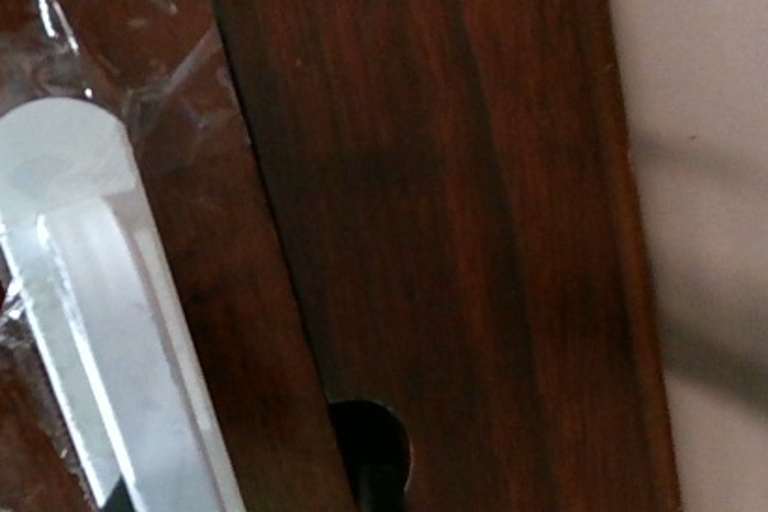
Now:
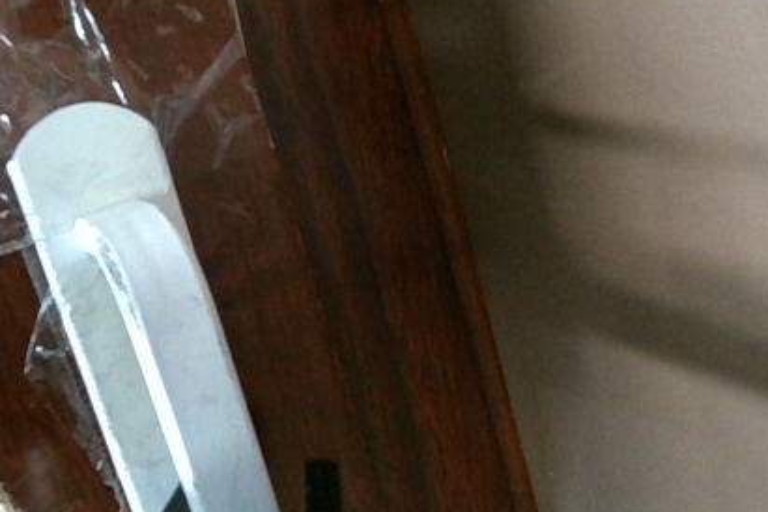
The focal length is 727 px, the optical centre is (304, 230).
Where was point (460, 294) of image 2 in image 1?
[626, 345]
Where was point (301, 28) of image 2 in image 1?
out of view
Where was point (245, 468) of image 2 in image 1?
moved
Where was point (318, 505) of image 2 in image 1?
on the gripper
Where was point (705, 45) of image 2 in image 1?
out of view
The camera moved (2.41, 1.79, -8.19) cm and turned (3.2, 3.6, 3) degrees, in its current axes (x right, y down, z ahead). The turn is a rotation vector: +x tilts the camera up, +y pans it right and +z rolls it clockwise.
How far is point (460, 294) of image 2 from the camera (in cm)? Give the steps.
Match in image 1: (626, 345)
Lens distortion: small
With the camera's turn undone = (626, 345) rotated by (-3.2, -3.6, -3) degrees = (582, 368)
Parallax in x = 582 - 460 = 122 px
Pixels from centre = 582 - 304 = 278 px
Depth = (focal length * move right - pixels from centre * move ahead) / parallax = (727 * 2.41 - 278 * (-8.19)) / 122 = (1752.07 - (-2276.82)) / 122 = 4028.89 / 122 = 33.0 cm
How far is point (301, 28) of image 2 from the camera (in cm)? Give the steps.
Match in image 1: out of view, so can't triangulate
Estimated depth: about 27.5 cm
